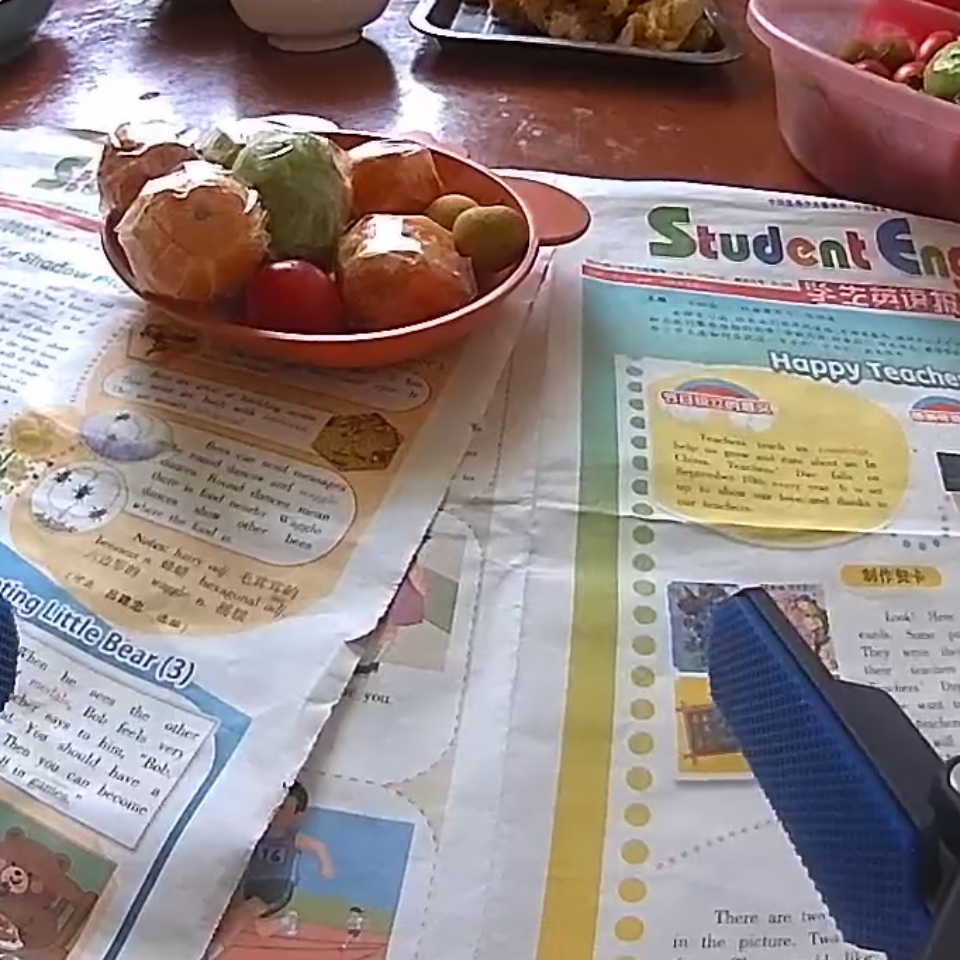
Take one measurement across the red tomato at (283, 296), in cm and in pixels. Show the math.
True span ≈ 2.8 cm
Endpoints: (247, 296), (339, 296)
Span in pixels = 339 - 247 = 92 px
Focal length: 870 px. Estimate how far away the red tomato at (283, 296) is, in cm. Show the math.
Depth = focal length × true span / span in pixels = 870 × 2.8 / 92 = 26.5 cm
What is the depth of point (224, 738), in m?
0.17
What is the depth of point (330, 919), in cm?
14.1
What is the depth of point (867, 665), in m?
0.17
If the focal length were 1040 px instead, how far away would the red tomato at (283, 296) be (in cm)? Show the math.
Depth = focal length × true span / span in pixels = 1040 × 2.8 / 92 = 31.7 cm
